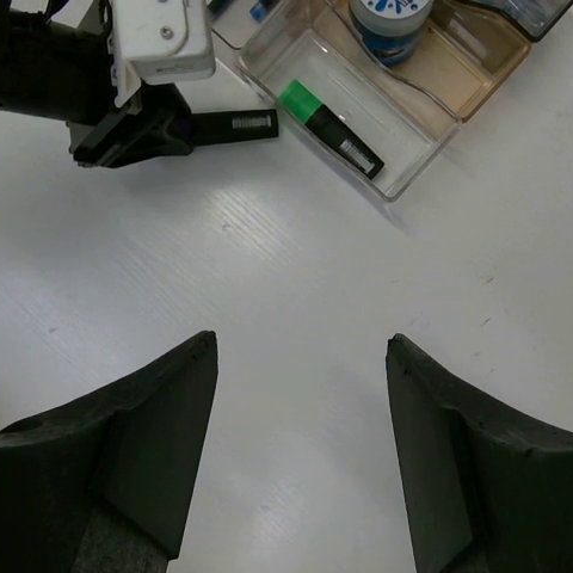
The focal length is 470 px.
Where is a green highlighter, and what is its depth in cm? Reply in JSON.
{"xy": [299, 100], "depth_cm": 38.8}
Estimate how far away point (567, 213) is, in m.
0.41
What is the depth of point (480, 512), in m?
0.06
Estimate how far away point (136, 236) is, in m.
0.41
